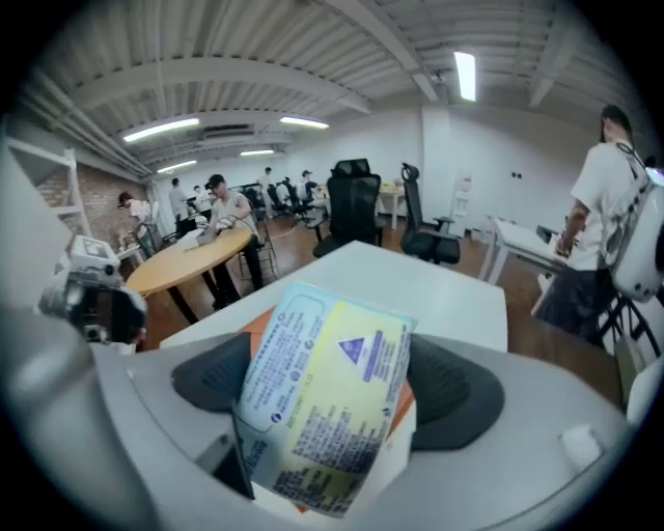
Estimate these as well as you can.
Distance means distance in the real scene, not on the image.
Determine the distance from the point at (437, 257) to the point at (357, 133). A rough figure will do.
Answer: approx. 3.8 meters
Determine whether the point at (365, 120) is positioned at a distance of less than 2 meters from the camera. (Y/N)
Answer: N
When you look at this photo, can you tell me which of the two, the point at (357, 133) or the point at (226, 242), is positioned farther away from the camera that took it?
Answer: the point at (357, 133)
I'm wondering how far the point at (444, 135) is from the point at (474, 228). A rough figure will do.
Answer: approx. 1.8 meters
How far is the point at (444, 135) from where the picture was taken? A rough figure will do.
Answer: approx. 2.0 meters
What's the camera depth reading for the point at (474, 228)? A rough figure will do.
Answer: approx. 2.3 meters
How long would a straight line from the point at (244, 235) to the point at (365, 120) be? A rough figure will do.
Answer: approx. 4.1 meters
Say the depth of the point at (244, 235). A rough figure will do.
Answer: approx. 1.0 meters
